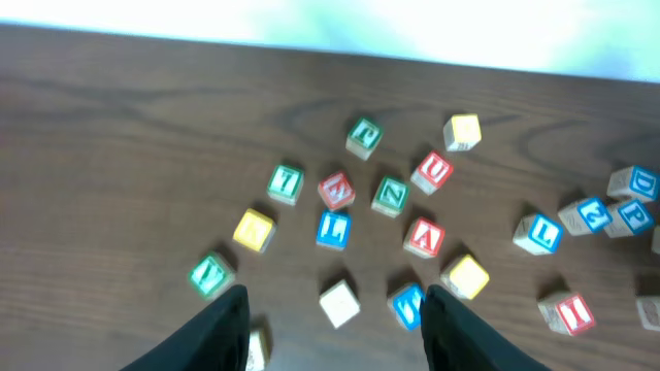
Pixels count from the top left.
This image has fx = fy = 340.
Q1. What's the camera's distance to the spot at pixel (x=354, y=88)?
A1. It's roughly 16.3 inches from the lens.

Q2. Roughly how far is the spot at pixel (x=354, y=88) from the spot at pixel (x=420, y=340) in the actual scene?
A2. Straight line: 11.6 inches.

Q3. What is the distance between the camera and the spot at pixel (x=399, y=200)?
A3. About 13.7 inches from the camera.

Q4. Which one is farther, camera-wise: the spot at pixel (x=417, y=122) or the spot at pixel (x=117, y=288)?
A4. The spot at pixel (x=417, y=122), I'd say.

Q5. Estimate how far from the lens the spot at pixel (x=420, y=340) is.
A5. Roughly 13.4 inches from the viewpoint.

